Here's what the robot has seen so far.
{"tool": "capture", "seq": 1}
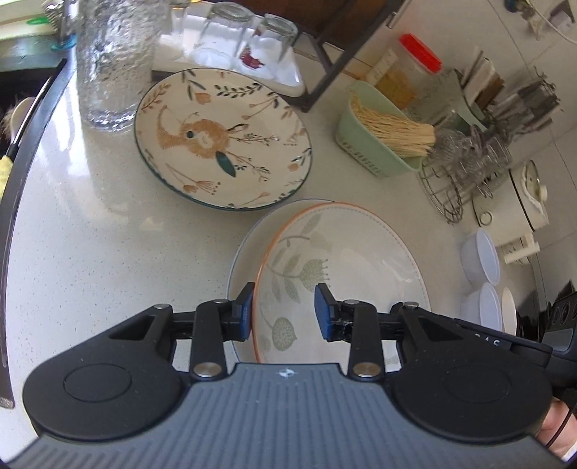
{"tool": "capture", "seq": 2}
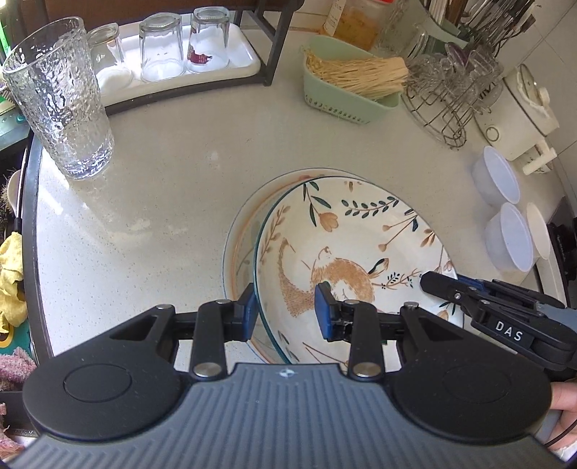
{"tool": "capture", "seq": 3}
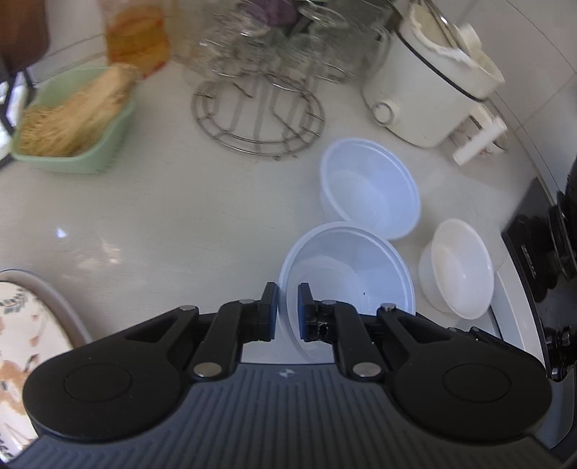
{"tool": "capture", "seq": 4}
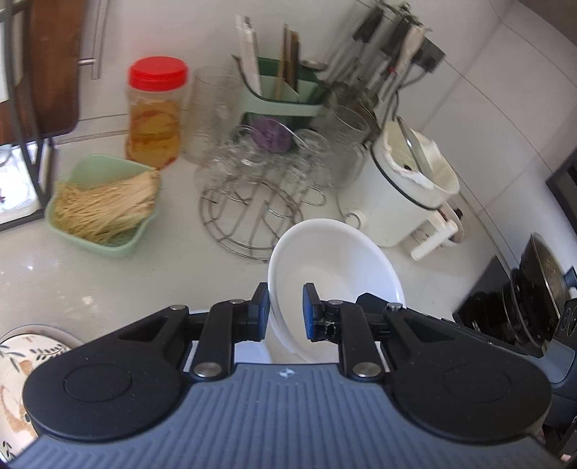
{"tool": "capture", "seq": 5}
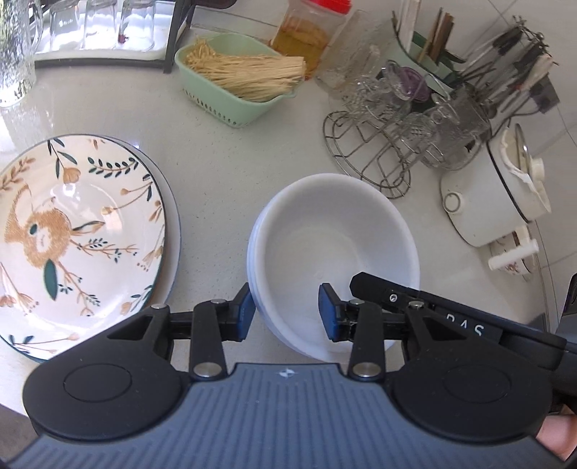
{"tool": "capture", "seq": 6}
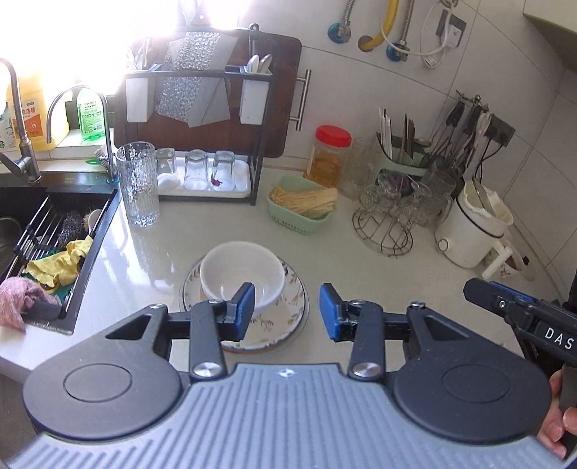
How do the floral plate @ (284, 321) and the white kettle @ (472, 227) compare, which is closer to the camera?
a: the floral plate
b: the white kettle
a
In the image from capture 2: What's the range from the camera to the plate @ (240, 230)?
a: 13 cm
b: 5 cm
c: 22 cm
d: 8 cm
c
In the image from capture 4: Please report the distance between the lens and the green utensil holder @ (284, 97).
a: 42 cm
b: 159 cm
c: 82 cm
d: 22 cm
a
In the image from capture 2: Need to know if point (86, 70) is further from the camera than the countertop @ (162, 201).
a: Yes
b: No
b
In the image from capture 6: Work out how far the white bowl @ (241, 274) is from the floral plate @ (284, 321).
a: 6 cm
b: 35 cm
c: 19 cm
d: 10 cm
d
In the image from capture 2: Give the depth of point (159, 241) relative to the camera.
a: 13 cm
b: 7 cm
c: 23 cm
c
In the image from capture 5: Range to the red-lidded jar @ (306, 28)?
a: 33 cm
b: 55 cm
a
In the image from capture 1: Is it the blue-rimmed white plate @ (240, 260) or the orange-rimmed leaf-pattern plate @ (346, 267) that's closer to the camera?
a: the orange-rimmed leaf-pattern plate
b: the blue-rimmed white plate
b
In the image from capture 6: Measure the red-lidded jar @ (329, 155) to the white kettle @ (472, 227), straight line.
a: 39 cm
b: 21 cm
a
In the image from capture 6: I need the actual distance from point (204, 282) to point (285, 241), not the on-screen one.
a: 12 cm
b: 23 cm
b
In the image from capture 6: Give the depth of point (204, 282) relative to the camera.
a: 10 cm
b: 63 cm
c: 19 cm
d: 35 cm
d
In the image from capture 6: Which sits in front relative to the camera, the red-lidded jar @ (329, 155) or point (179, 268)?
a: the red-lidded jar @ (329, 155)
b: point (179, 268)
b
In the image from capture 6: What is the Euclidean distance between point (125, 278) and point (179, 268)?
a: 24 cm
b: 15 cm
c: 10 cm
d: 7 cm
c
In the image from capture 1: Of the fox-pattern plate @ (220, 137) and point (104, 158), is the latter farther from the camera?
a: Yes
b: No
b
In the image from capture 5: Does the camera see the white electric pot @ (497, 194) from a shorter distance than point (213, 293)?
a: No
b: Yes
a
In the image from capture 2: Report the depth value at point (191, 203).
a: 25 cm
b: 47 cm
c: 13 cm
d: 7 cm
a
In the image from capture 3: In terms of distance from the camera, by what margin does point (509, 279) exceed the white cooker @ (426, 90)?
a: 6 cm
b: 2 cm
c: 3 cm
a
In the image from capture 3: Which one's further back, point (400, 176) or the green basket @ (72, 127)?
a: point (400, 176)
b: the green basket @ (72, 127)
a
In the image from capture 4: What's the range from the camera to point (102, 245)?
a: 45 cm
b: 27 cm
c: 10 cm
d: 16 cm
b
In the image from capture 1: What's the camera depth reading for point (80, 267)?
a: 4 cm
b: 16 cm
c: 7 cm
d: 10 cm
b
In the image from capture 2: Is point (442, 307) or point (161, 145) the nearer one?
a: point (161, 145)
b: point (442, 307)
b
